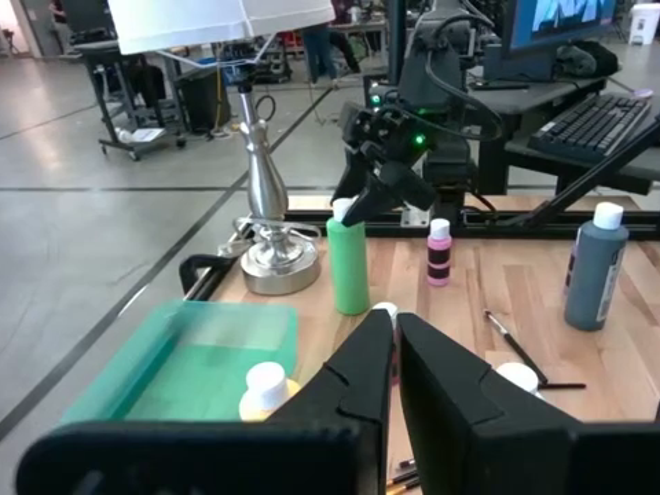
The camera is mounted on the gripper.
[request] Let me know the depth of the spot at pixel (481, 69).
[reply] 3.6 feet
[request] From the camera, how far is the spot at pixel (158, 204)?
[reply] 8.8 feet
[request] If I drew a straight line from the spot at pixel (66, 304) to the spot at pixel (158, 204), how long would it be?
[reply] 2.8 feet
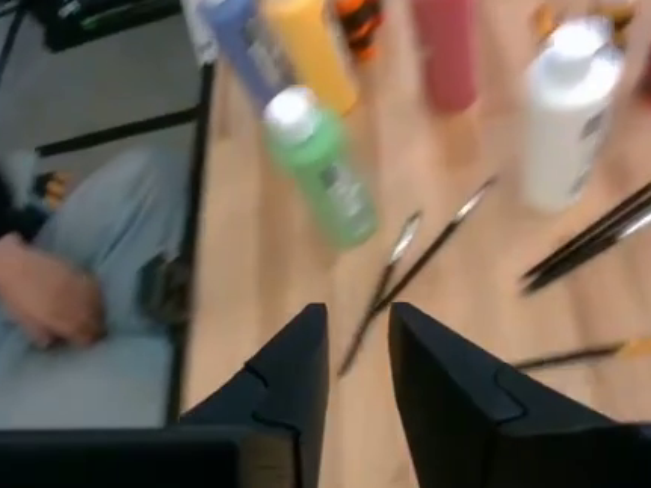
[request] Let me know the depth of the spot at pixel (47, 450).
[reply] 0.1 feet
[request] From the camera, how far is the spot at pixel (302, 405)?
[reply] 0.2 feet
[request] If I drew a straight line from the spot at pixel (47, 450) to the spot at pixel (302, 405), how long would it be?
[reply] 0.1 feet
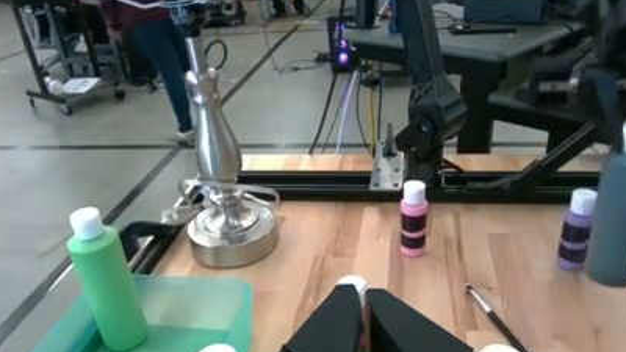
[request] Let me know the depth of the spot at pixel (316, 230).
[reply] 2.0 feet
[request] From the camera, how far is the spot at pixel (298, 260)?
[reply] 1.8 feet
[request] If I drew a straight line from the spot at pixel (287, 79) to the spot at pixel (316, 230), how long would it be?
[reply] 9.5 feet
